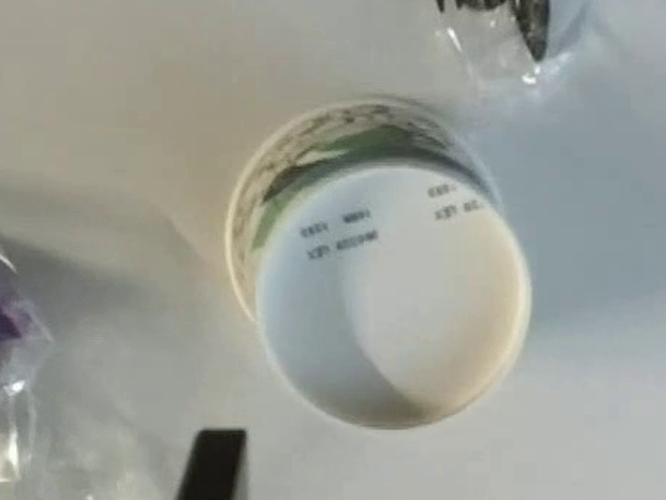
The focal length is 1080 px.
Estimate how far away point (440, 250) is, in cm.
24.2
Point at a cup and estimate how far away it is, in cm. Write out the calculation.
Location: (374, 248)
Edges: (258, 325), (499, 204)
Size in pixels = √((499 - 258)² + (325 - 204)²) = 270 px
Physical size ≈ 6.0 cm
Depth = focal length × physical size / size in pixels = 1080 × 6.0 / 270 = 24.0 cm
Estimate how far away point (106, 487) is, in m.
0.363
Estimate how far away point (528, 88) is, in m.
0.341
